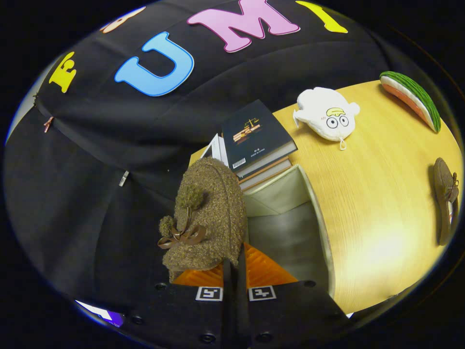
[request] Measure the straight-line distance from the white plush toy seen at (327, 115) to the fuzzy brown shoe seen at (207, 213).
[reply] 38.0 centimeters
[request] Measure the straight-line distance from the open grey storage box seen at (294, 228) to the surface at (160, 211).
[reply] 94.3 centimeters
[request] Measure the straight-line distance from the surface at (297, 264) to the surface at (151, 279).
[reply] 92.2 centimeters
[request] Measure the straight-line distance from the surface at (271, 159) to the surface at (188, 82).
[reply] 53.7 centimeters
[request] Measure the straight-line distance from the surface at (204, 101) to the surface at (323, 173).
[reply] 59.7 centimeters
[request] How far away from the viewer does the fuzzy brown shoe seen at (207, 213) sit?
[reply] 14.1 centimeters
